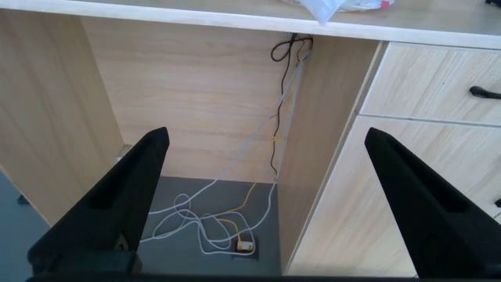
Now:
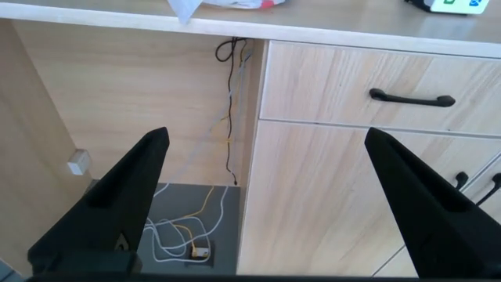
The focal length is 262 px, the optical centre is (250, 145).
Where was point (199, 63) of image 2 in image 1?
[254, 62]
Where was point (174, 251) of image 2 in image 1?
[220, 244]
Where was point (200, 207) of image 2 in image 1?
[241, 203]
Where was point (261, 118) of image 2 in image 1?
[360, 114]
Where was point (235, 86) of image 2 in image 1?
[288, 85]
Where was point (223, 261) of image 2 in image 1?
[267, 254]
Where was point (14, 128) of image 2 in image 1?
[82, 123]
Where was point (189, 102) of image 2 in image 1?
[240, 100]
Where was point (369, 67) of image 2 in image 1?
[476, 66]
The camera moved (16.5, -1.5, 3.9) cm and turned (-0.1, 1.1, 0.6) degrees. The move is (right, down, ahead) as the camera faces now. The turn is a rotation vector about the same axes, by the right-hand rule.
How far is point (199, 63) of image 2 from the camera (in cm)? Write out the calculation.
Match in image 1: (254, 62)
Lens distortion: small
Corrected for the turn = (254, 62) rotated by (0.1, -1.1, -0.6) degrees = (248, 61)
Disparity in x = 248 − 199 = 49 px
Pixels from centre = 248 − 250 = -2 px
Depth = (focal length × move right − pixels from centre × move ahead) / disparity = (262 × 16.5 − (-2) × 3.9) / 49 = (4323 − (-7.8)) / 49 = 4330.8 / 49 = 88.4 cm
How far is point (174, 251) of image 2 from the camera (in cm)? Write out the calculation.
Match in image 1: (220, 244)
Lens distortion: small
Corrected for the turn = (220, 244) rotated by (0.1, -1.1, -0.6) degrees = (216, 244)
Disparity in x = 216 − 174 = 42 px
Pixels from centre = 216 − 250 = -34 px
Depth = (focal length × move right − pixels from centre × move ahead) / disparity = (262 × 16.5 − (-34) × 3.9) / 42 = (4323 − (-132.6)) / 42 = 4455.6 / 42 = 106.1 cm
